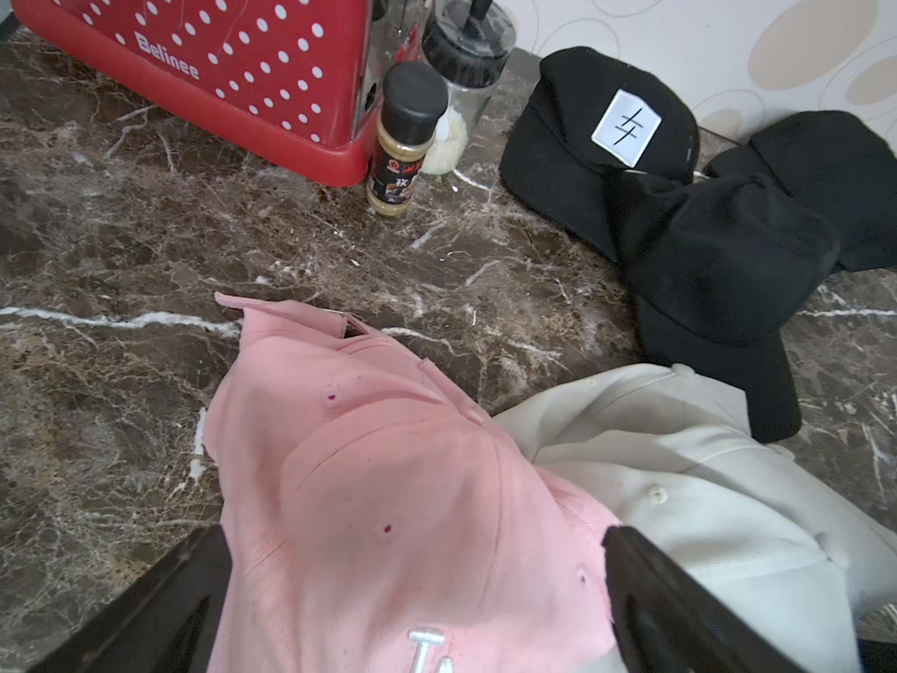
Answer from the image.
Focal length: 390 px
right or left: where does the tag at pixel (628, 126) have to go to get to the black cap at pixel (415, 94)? left
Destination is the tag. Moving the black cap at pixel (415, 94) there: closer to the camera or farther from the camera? farther
